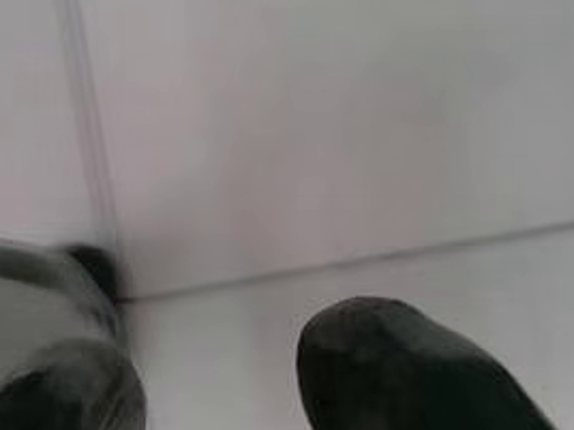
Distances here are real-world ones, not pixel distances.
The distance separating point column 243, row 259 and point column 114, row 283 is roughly 9 cm.
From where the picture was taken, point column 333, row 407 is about 9 cm away.
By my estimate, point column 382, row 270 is 60 cm from the camera.
